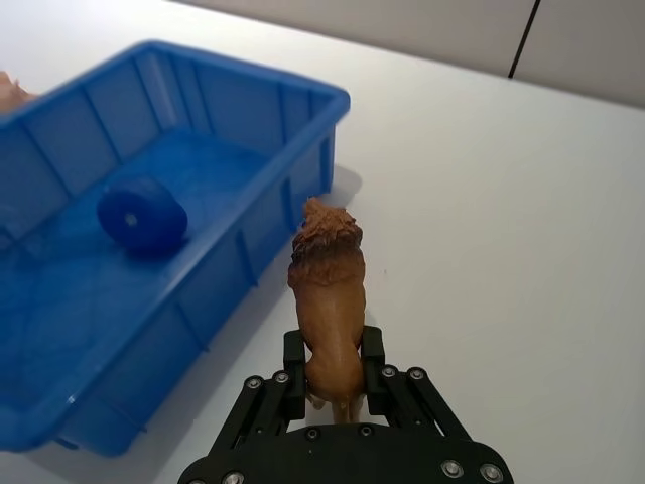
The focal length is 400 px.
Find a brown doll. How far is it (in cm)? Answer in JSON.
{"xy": [328, 273], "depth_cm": 16.1}
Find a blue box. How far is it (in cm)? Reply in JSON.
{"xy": [303, 101], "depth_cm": 26.5}
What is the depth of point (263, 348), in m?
0.217
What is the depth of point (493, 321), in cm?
22.6
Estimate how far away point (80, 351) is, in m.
0.215
